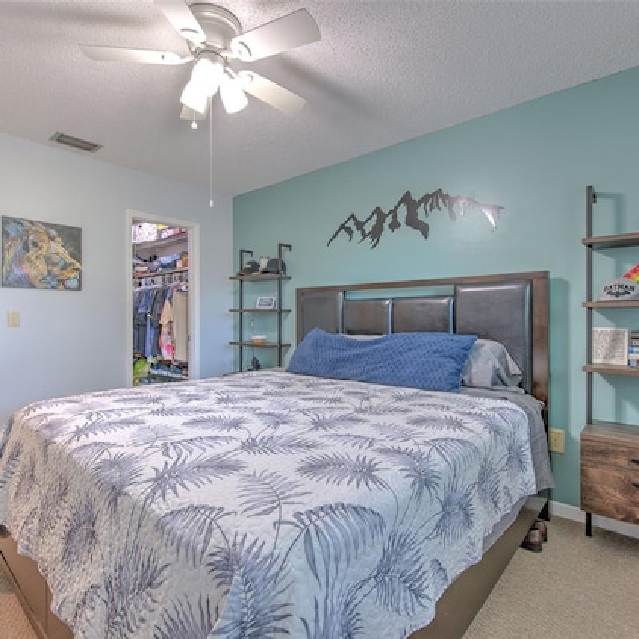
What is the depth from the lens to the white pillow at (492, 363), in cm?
239.5
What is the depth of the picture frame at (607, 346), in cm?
220.7
